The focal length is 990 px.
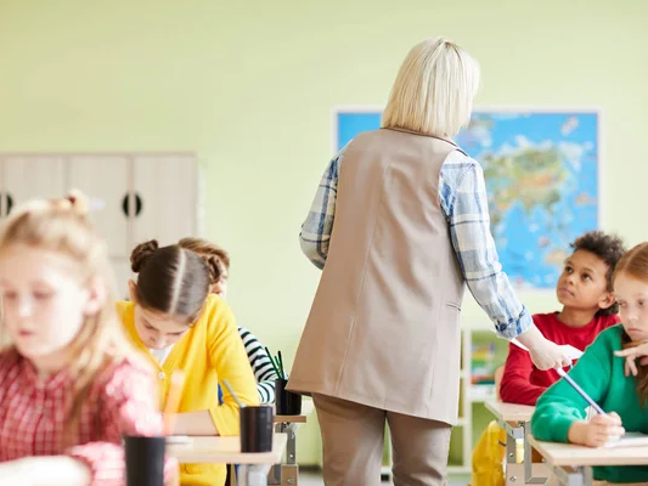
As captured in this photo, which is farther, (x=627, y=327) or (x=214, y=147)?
(x=214, y=147)

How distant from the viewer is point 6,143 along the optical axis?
584 cm

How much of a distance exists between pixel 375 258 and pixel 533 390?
1.07 m

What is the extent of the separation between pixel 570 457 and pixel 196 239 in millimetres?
1903

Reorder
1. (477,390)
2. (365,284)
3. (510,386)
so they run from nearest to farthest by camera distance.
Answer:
(365,284), (510,386), (477,390)

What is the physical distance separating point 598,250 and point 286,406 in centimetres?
132

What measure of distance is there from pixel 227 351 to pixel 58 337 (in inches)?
46.9

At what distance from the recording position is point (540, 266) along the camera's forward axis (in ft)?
19.1

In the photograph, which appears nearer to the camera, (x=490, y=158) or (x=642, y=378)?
(x=642, y=378)

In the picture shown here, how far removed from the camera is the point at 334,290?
2383mm

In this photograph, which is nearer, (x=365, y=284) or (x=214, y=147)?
(x=365, y=284)

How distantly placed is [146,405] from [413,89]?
124 cm

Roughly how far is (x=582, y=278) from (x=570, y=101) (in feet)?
8.52

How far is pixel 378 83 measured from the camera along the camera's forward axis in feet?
19.1

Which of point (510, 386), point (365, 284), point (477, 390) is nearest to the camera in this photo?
point (365, 284)

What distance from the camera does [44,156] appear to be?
5.40 meters

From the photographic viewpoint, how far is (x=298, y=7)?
5831mm

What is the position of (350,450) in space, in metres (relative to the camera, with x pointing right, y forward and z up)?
(0.06, 2.37, -0.50)

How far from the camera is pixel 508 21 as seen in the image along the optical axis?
5842 millimetres

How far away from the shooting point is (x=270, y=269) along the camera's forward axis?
19.1 ft

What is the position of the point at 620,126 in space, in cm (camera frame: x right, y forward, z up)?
(175, 586, 69)

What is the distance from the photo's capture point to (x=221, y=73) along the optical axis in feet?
19.1

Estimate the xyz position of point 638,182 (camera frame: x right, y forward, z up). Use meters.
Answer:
(1.86, 5.87, 0.36)
